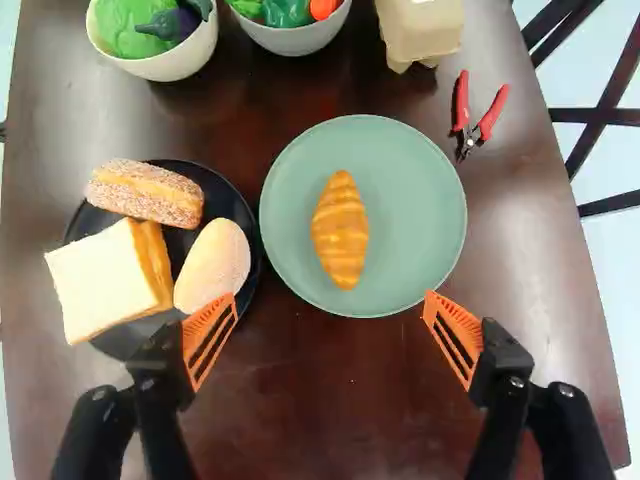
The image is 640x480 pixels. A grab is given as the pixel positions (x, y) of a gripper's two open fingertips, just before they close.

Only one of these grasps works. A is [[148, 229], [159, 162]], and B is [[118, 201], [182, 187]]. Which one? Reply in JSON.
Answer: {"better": "A", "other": "too_narrow"}

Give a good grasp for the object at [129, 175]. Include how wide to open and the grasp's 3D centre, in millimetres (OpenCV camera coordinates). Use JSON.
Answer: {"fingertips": [[139, 227], [159, 161]], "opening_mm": 84, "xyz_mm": [-216, -66, 286]}

